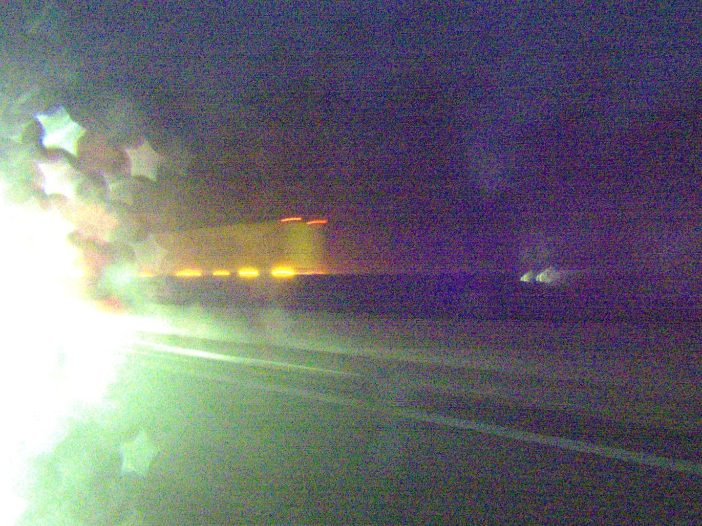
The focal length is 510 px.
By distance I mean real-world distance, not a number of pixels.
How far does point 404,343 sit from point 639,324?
2696 millimetres

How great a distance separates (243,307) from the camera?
29.6 feet

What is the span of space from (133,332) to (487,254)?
29460 millimetres

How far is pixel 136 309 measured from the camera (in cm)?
1112

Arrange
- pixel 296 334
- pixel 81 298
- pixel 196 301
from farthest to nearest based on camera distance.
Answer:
pixel 81 298, pixel 196 301, pixel 296 334

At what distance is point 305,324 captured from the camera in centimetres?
813

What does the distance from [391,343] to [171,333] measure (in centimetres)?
521

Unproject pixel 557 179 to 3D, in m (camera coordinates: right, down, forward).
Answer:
(12.51, -4.96, 33.02)

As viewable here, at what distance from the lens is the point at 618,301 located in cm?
673

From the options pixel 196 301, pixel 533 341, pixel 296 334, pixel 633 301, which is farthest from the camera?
pixel 196 301

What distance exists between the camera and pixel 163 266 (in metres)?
37.0

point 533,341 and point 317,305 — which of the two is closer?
point 533,341

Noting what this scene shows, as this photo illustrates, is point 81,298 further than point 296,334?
Yes

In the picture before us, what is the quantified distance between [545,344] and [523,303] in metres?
1.15

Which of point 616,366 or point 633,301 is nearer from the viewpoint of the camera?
point 616,366

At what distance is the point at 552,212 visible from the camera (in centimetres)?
3481

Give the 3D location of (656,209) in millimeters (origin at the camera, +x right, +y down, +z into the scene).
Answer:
(16600, -2877, 30162)

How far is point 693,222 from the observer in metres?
30.2

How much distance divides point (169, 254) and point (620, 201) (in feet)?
97.1

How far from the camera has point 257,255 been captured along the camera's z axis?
1207 inches

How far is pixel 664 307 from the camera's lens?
6.30m

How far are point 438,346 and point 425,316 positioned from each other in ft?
1.39

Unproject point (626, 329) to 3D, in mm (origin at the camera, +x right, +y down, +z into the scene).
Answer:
(2826, 673, 5634)
